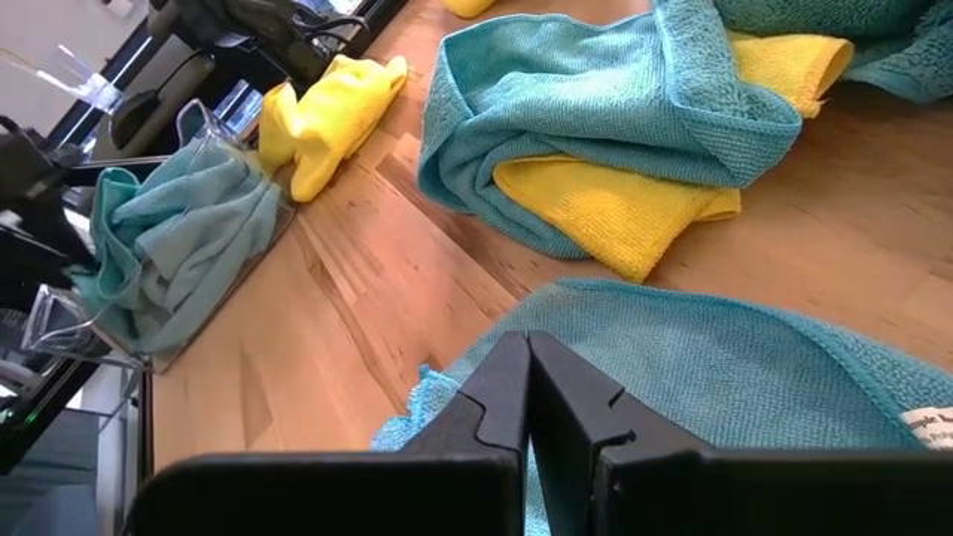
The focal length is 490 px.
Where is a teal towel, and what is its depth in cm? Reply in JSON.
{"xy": [623, 96], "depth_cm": 22.7}
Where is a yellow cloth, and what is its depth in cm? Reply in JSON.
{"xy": [623, 210], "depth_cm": 22.8}
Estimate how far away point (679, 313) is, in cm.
20.8
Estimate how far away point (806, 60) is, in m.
0.194
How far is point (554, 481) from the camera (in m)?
0.081
